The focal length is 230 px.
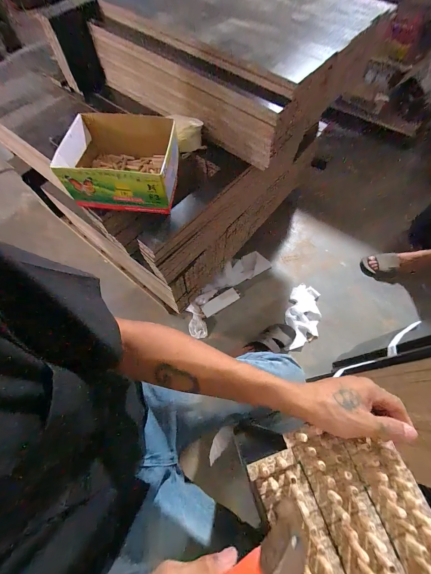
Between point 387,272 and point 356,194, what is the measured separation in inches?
20.58

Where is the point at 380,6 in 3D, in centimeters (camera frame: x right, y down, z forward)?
(40.0, -67.7, 58.1)

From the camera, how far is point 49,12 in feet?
2.253

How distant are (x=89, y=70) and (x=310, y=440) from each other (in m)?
1.142

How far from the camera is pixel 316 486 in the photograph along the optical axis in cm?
25.6

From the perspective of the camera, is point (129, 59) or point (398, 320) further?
point (398, 320)

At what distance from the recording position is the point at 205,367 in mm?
300

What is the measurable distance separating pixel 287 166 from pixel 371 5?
415mm

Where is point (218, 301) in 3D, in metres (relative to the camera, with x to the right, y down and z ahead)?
(0.015, 0.069, 1.088)

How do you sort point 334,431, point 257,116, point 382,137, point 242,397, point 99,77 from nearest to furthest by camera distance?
point 334,431
point 242,397
point 257,116
point 99,77
point 382,137

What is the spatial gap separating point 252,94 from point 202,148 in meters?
0.185

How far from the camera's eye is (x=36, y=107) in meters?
0.807

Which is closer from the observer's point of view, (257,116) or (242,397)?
(242,397)

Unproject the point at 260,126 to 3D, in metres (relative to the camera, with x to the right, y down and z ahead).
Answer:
(0.110, -0.392, 0.582)

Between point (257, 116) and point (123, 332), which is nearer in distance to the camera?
point (123, 332)

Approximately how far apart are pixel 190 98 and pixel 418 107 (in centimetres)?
122.5

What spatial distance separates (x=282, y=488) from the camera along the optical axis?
0.848ft

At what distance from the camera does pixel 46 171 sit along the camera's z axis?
32.13 inches

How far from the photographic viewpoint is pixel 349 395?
10.37 inches

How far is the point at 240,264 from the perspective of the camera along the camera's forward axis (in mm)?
1121

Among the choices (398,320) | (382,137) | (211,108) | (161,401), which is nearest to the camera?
(161,401)

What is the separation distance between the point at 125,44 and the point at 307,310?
1.069 meters

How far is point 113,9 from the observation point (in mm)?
615
